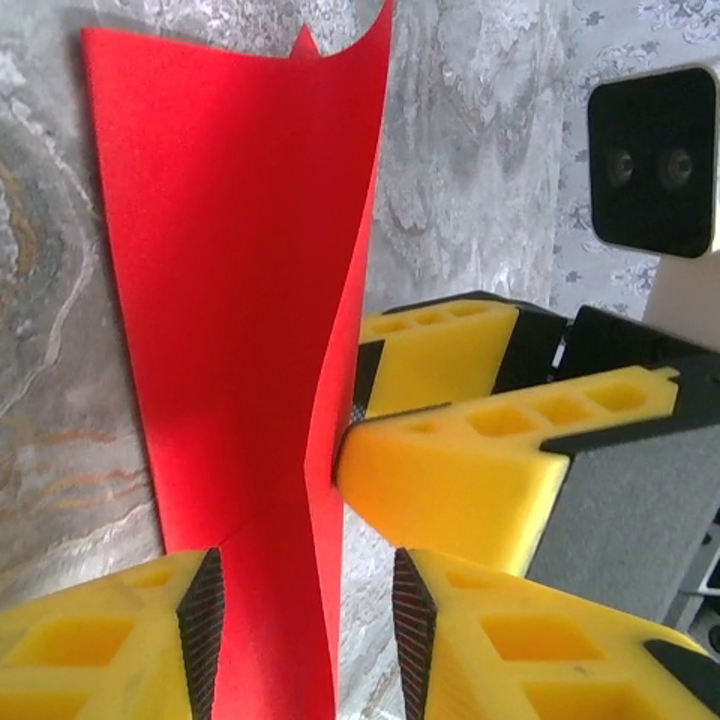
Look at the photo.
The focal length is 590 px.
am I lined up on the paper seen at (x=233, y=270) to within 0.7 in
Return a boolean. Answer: false
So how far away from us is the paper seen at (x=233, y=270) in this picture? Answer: 4.5 in
